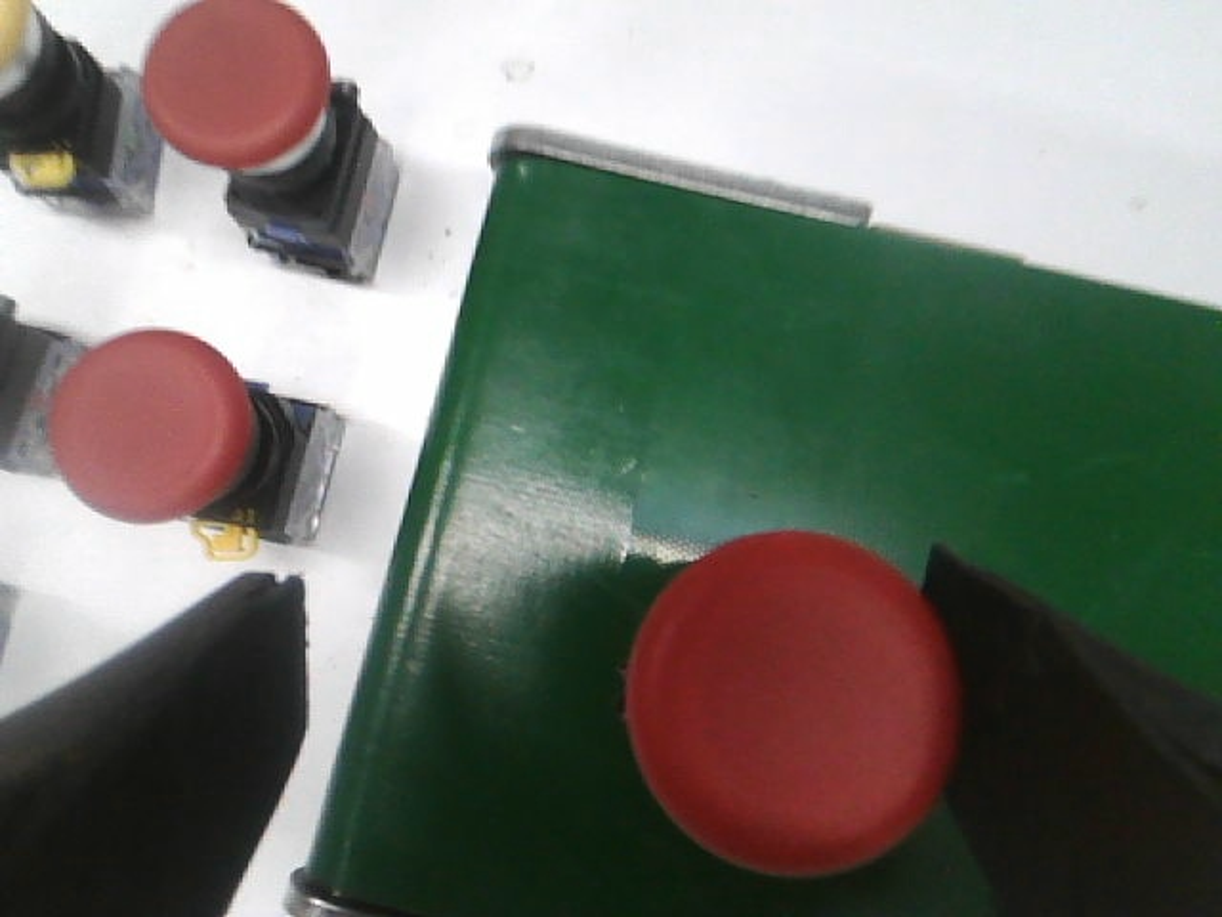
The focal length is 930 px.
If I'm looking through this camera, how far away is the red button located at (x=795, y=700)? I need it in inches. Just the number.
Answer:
4
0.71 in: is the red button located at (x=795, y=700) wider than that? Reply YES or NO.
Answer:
YES
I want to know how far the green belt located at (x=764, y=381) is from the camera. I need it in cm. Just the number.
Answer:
19
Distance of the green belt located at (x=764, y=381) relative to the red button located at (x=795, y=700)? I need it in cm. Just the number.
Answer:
10
